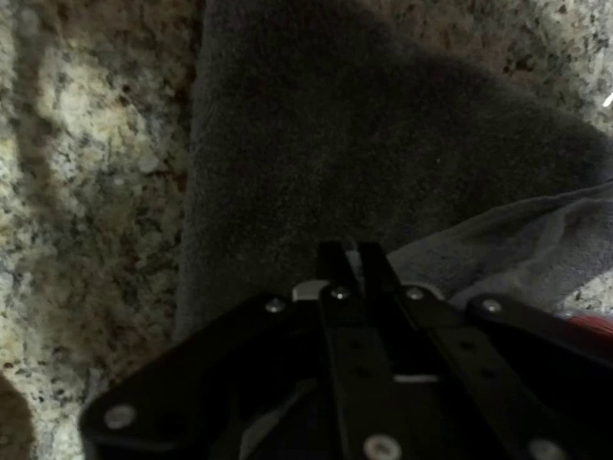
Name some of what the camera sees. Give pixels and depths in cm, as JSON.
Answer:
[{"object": "dark grey cloth", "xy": [304, 147], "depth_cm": 24.1}]

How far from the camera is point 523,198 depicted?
284 millimetres

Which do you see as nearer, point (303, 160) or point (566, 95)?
point (303, 160)

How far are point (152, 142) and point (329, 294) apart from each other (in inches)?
5.23

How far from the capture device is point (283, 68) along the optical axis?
0.230 m

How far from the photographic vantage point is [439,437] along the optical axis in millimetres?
83

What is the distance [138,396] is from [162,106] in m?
0.161

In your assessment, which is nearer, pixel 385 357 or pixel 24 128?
pixel 385 357

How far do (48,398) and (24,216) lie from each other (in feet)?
0.307

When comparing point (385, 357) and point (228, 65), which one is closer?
point (385, 357)

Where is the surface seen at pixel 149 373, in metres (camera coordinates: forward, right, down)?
(0.093, -0.032, 0.029)

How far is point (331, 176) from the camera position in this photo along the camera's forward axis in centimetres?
24.8

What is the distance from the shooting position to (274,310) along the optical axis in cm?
11.8

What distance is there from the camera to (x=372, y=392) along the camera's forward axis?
0.084m

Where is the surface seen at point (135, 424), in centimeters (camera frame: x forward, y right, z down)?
(8.0, -3.0, 3.4)

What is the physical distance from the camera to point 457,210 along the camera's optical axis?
27.4cm

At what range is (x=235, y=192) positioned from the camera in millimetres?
229

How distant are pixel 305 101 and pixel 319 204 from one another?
0.053 metres
